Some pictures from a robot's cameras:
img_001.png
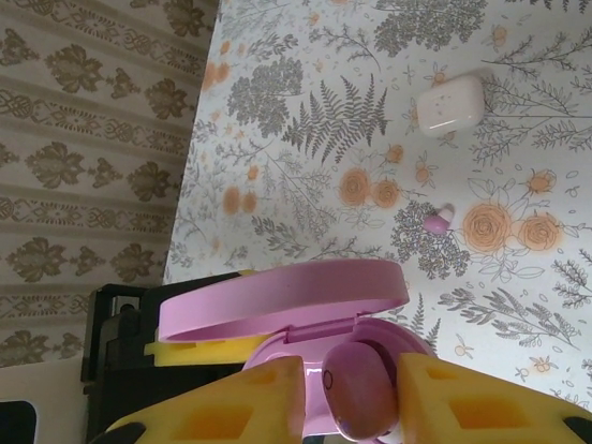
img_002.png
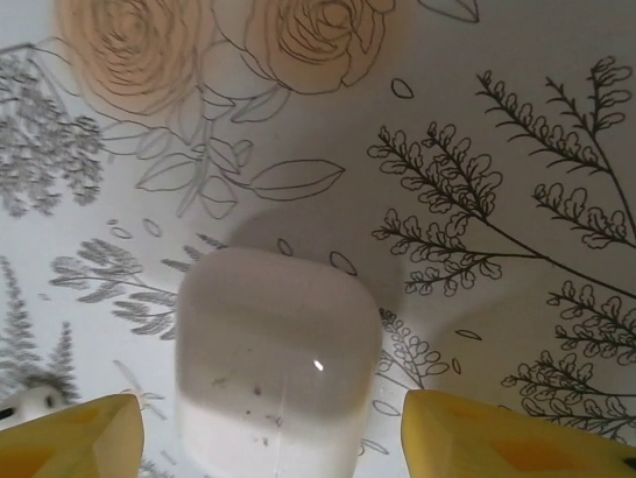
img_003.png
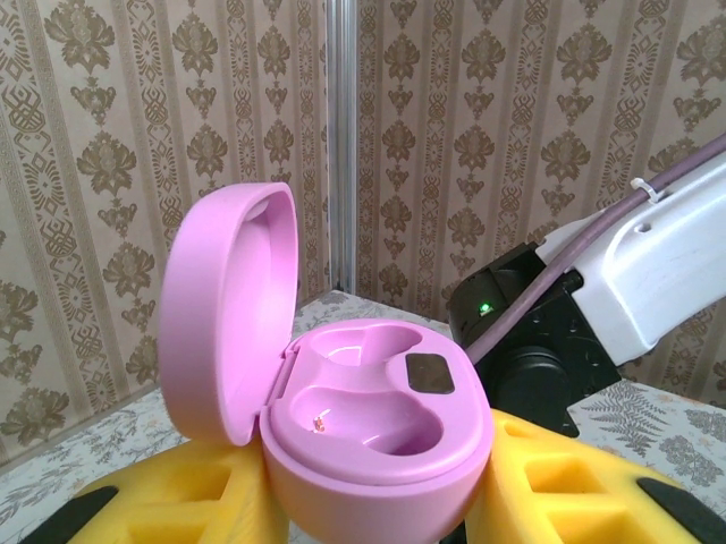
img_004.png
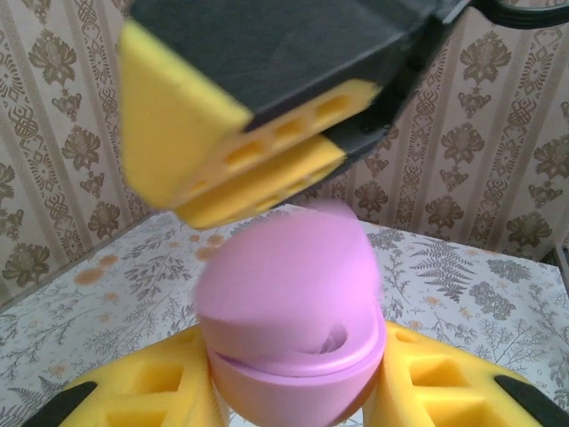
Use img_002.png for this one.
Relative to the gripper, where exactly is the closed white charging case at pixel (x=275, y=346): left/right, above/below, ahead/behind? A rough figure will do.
0 mm to the right, 17 mm up and 0 mm forward to get there.
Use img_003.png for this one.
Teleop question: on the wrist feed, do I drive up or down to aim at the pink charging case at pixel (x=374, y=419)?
Direction: up.
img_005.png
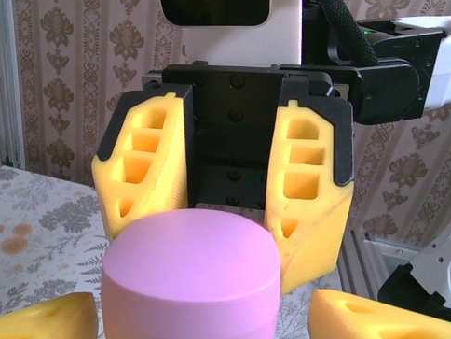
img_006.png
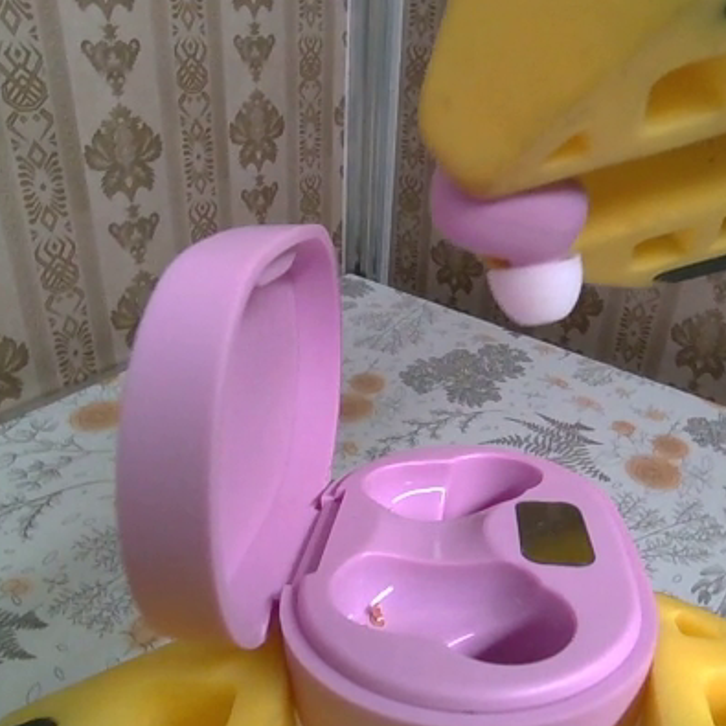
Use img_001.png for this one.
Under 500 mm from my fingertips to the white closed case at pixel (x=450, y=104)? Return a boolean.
true
